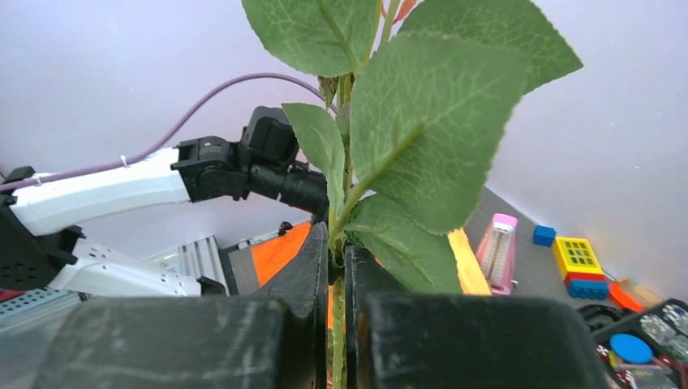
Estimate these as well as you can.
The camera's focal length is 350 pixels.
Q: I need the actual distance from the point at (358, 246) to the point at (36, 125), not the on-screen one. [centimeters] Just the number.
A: 76.4
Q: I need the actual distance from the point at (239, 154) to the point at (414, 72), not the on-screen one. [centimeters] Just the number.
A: 41.4
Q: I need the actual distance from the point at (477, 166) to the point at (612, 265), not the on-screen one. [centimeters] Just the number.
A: 84.9
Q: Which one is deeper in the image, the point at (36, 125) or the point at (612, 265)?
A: point at (612, 265)
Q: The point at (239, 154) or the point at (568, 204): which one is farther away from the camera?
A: point at (568, 204)
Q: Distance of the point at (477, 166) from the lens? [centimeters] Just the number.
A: 7.4
